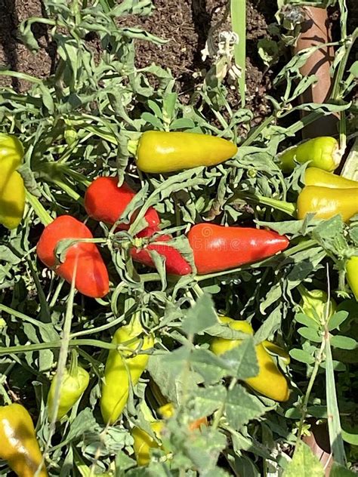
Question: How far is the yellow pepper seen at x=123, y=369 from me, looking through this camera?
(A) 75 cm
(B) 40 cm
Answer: (A)

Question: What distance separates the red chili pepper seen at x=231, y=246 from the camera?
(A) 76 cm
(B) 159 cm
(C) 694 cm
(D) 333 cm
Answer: (A)

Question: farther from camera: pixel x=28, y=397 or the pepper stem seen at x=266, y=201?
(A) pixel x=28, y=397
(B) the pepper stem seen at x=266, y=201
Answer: (A)

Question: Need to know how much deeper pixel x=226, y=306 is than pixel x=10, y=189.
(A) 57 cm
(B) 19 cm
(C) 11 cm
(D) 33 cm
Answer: (C)

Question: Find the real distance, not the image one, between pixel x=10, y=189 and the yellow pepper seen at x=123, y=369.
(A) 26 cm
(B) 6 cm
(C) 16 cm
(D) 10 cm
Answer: (C)

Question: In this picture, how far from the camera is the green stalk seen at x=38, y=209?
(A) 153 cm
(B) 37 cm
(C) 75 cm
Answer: (C)

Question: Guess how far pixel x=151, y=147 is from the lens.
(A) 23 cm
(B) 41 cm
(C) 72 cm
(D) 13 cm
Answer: (C)

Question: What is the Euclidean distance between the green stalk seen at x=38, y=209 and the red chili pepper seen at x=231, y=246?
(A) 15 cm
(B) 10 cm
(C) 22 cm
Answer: (A)

